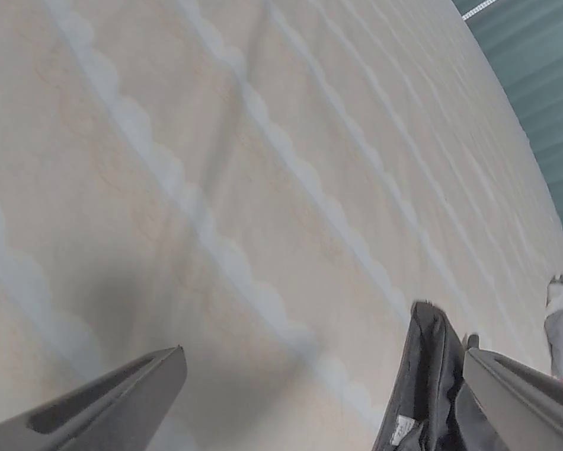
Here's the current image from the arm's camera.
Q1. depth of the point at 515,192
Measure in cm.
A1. The depth is 55.1 centimeters.

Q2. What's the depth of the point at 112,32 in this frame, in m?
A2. 0.138 meters from the camera.

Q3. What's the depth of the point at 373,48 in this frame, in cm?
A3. About 30.8 centimeters.

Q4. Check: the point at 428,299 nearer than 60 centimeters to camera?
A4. Yep

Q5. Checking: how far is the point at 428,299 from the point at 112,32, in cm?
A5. ~29.5 centimeters

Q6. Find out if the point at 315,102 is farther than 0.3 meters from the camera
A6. Nope

